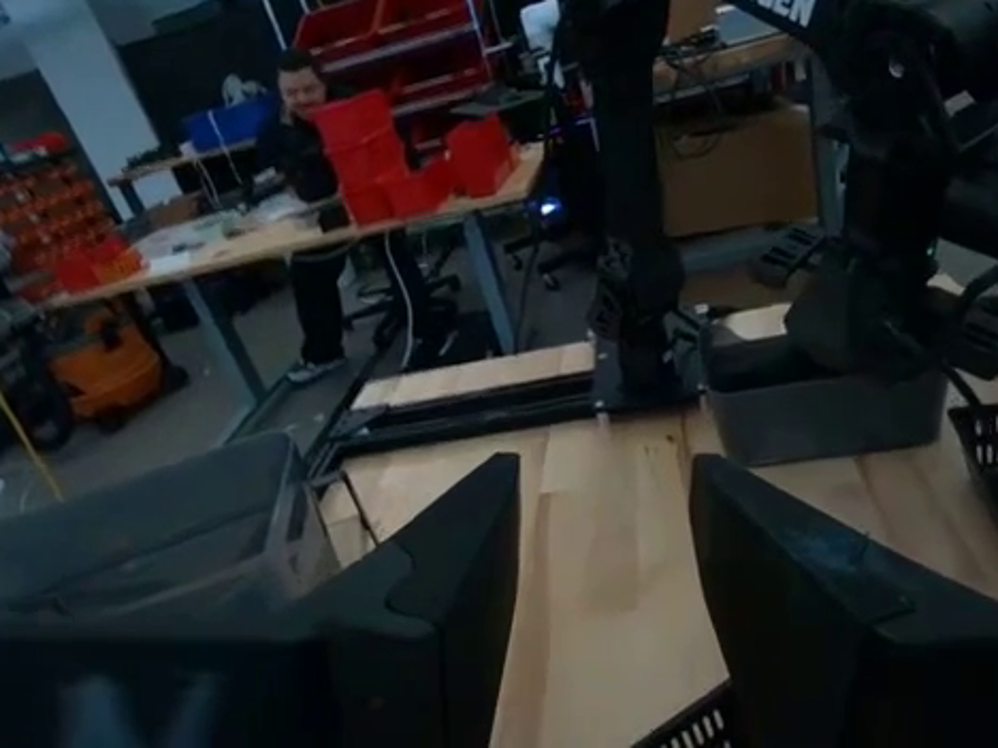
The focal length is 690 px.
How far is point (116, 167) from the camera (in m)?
4.847
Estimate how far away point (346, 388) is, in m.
3.162
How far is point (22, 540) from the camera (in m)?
0.386
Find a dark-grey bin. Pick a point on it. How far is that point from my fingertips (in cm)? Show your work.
Where the fingertips would meet: at (619, 492), depth ≈ 11.0 cm
Dark-grey bin: at (841, 416), depth ≈ 56.0 cm
Ahead = object depth − fingertip depth = 56.0 − 11.0 = 45.0 cm
Right of the fingertips ≈ 22.3 cm
Down from the fingertips ≈ 1.8 cm
Straight-line distance = √(ahead² + right² + down²) = √(45.0² + 22.3² + 1.8²) = 50.3 cm
